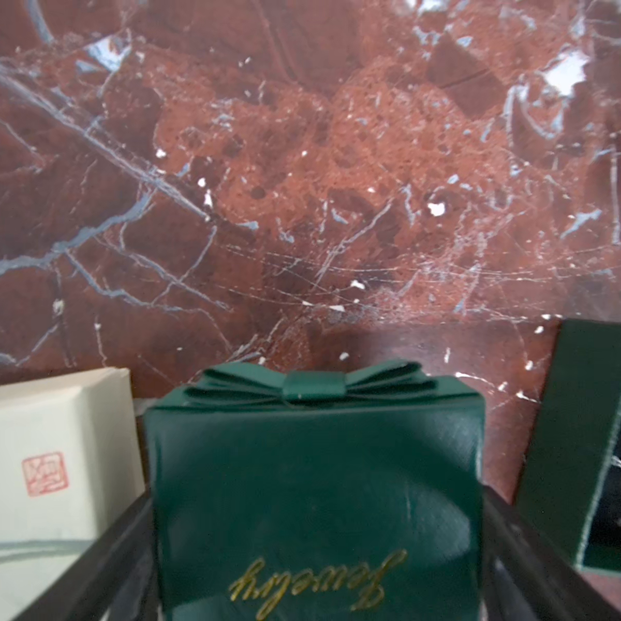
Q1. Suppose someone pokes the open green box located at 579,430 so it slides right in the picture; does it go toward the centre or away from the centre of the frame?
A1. Away from the centre

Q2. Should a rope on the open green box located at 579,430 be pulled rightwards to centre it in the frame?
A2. No

